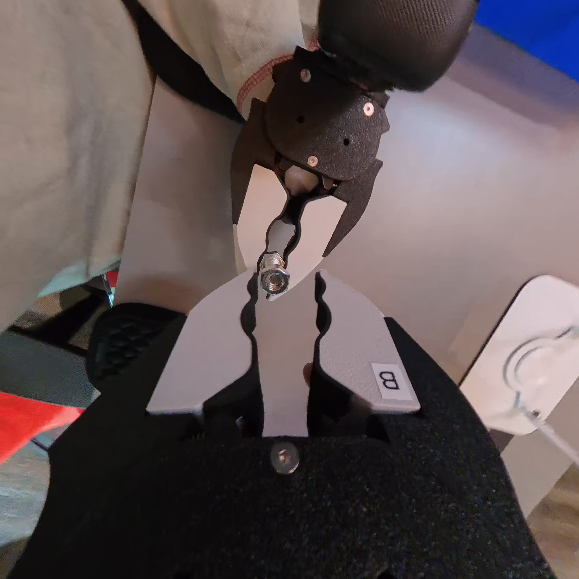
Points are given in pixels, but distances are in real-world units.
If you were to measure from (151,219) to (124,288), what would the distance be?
0.084 meters

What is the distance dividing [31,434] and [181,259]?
3.835ft

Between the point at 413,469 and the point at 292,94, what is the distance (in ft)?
0.564

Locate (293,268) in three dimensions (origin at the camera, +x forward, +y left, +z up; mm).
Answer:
(180, -3, 15)

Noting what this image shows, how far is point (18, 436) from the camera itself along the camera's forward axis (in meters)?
0.831

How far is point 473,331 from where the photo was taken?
327 mm

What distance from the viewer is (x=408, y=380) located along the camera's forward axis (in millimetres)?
71

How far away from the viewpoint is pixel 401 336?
0.280 ft

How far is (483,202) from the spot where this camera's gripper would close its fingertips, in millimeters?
277

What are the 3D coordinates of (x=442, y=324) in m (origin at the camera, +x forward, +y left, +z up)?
(0.320, -0.202, -0.046)

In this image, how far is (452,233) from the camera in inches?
11.28

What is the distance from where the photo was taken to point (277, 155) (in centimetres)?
15.6

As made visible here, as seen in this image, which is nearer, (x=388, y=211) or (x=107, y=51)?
(x=107, y=51)

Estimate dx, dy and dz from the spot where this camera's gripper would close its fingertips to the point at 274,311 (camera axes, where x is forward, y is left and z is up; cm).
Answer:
(15.0, 1.7, -3.5)

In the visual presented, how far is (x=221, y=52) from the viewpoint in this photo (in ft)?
0.562

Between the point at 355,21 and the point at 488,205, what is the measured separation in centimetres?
30.2

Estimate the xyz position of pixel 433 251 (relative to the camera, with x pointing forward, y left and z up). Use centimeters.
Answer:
(29.1, -17.3, 4.5)

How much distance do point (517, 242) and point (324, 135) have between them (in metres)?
0.300

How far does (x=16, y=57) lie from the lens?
142 mm

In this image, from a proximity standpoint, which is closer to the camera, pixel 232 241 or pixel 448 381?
pixel 448 381

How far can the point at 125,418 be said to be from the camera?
2.37 inches

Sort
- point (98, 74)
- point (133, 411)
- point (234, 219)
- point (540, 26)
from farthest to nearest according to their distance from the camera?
point (540, 26) > point (98, 74) > point (234, 219) > point (133, 411)

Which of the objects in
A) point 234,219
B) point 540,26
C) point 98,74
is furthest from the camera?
point 540,26

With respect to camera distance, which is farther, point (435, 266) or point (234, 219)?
point (435, 266)

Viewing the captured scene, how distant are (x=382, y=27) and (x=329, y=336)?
0.298 feet

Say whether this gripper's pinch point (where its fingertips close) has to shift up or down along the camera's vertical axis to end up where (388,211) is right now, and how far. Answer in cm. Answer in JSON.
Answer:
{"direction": "up", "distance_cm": 7.9}

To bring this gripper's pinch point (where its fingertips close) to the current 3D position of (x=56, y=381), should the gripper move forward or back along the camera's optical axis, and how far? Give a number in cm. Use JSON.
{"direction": "forward", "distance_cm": 18.4}
